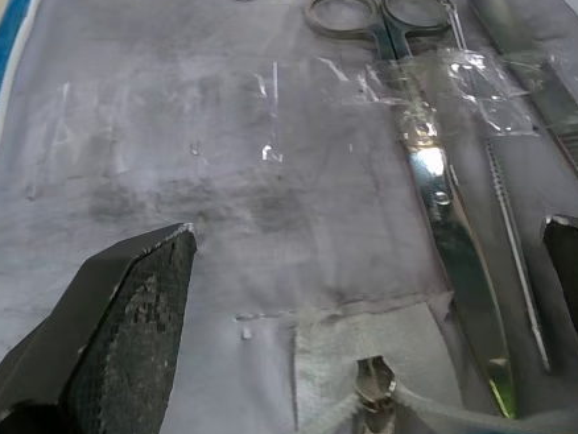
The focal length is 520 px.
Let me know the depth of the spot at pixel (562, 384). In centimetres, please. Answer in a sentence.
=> Measured from the camera, the spot at pixel (562, 384) is 8.5 cm away.
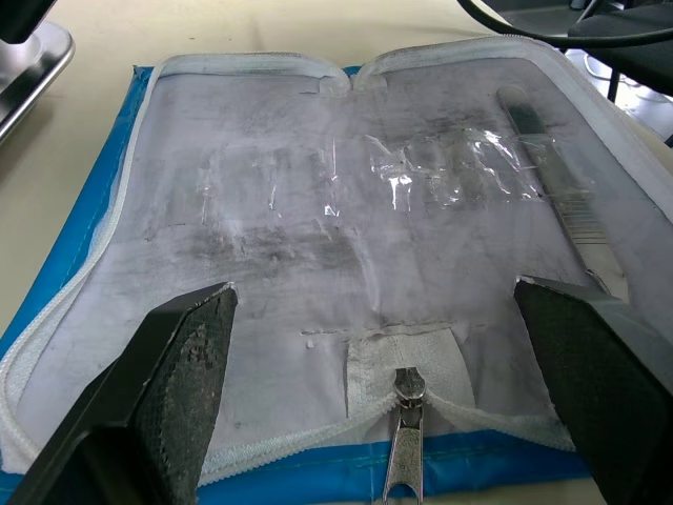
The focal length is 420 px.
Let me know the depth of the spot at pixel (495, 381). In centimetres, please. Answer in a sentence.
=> Measured from the camera, the spot at pixel (495, 381) is 9.2 cm away.
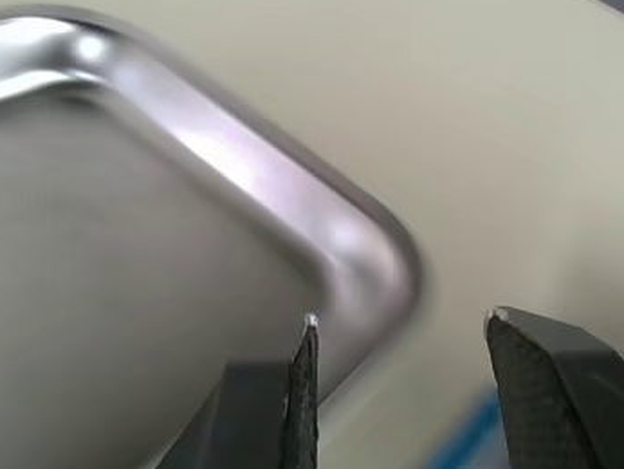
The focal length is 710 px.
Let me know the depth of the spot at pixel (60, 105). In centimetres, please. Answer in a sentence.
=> Measured from the camera, the spot at pixel (60, 105) is 30.7 cm away.
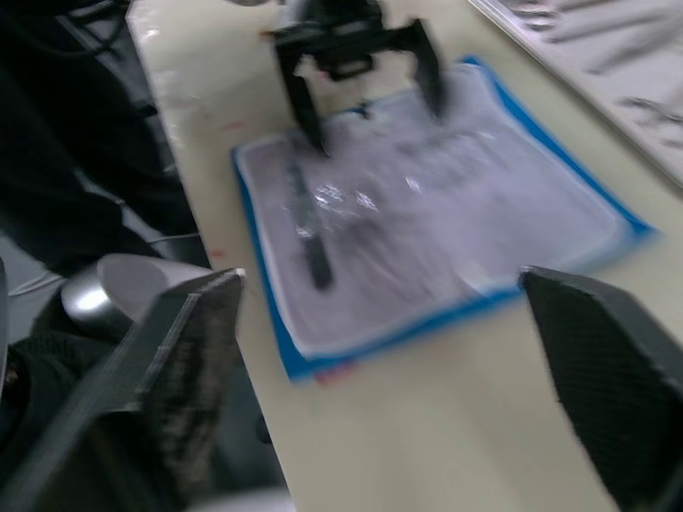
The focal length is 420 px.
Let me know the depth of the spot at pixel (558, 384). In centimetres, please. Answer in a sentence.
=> Measured from the camera, the spot at pixel (558, 384) is 8.5 cm away.
